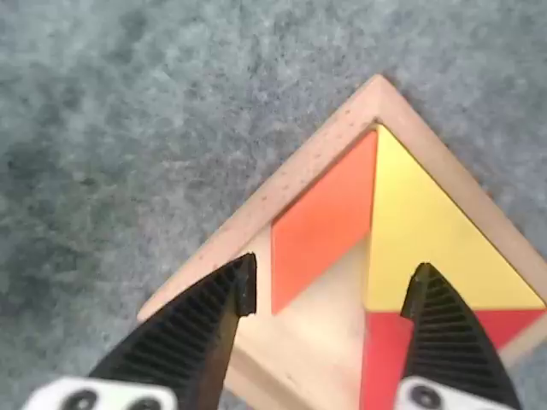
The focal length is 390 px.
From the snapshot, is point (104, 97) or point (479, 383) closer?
point (479, 383)

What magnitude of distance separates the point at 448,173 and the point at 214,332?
0.314ft

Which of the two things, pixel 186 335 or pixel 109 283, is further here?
pixel 109 283

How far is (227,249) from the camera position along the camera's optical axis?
0.145m

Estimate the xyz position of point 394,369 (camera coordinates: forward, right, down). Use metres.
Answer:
(0.154, 0.050, 0.067)

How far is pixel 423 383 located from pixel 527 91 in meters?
0.113

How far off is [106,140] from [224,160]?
0.143 ft

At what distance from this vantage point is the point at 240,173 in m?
0.147

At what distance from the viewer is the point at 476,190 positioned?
0.137m

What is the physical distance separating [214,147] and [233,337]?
7.0 centimetres

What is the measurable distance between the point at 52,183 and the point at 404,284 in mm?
136

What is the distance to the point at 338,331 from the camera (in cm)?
15.9

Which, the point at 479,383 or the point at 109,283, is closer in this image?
the point at 479,383

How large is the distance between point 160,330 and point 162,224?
0.065 metres

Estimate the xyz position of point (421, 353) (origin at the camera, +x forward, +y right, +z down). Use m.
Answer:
(0.085, 0.033, 0.033)

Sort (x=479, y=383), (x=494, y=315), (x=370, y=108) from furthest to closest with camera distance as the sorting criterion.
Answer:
1. (x=494, y=315)
2. (x=370, y=108)
3. (x=479, y=383)

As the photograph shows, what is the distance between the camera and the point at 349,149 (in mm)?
134

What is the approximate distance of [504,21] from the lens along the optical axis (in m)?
0.129

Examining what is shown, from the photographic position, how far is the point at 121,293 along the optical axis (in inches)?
6.11

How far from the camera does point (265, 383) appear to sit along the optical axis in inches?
6.32

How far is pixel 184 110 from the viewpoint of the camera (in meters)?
0.142

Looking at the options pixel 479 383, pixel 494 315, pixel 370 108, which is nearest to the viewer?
pixel 479 383

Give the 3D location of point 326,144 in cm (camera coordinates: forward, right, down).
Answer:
(13.2, 2.0, -1.9)
